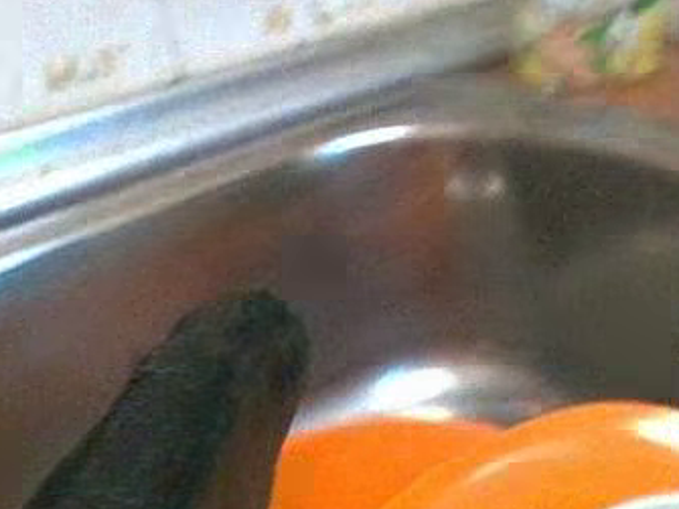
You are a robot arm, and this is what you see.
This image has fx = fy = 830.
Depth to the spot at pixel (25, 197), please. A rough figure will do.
The depth is 38 cm.
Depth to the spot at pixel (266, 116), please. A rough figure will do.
The depth is 43 cm.
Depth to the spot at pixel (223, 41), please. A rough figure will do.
The depth is 45 cm.
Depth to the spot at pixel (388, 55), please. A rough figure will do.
The depth is 47 cm.
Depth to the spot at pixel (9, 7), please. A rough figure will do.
The depth is 40 cm.
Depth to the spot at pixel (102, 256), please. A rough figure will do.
The depth is 36 cm.
